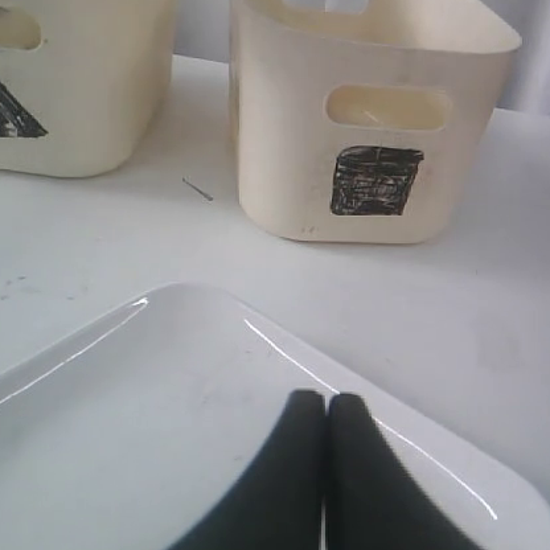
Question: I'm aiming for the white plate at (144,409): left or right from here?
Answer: left

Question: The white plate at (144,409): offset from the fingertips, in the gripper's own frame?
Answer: 81 mm left / 94 mm down / 158 mm forward

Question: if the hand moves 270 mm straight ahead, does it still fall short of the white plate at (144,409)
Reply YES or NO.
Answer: NO

